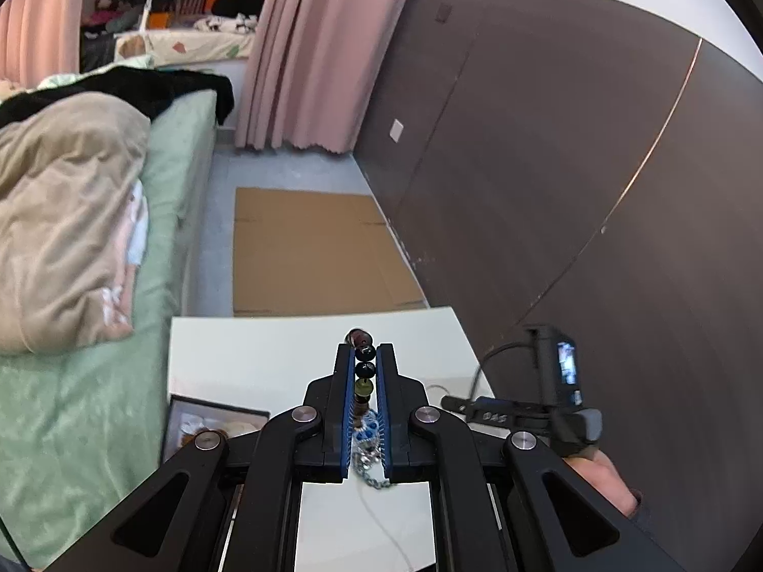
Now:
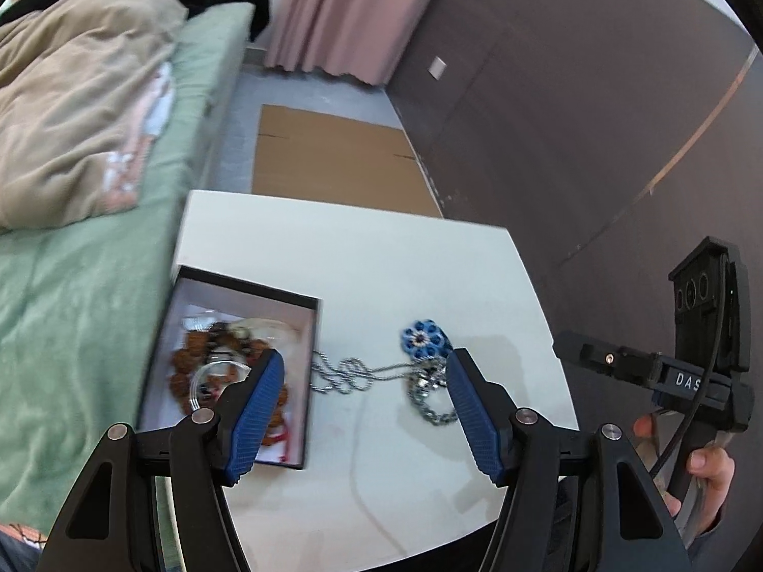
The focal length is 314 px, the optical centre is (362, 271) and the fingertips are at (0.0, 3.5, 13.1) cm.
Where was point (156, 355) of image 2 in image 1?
[164, 451]
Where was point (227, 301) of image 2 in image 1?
[208, 413]
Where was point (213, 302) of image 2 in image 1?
[199, 413]
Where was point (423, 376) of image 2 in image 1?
[363, 454]
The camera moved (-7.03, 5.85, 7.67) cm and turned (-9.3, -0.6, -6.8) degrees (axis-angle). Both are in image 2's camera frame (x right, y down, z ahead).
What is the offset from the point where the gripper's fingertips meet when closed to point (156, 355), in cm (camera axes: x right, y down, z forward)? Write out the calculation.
Match in image 1: (164, 451)
Lens distortion: too large to triangulate
Estimated depth ≈ 15.7 cm
Right of the camera ≈ -12.7 cm
Down from the camera ≈ 5.1 cm
From the fingertips = (right, down, depth) - fingertips = (-12.7, 5.1, 15.7) - (0.0, 3.5, 13.1) = (-12.7, 1.6, 2.6) cm
Is that point where the fingertips would close? no
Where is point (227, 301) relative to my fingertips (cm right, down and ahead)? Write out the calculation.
Match in image 1: (208, 413)
Lens distortion: too large to triangulate
Estimated depth ≈ 21.6 cm
Right of the camera ≈ -10.0 cm
Down from the camera ≈ 2.2 cm
From the fingertips = (right, down, depth) - fingertips = (-10.0, 2.2, 21.6) - (0.0, 3.5, 13.1) = (-10.0, -1.3, 8.5) cm
Is that point where the fingertips would close? no
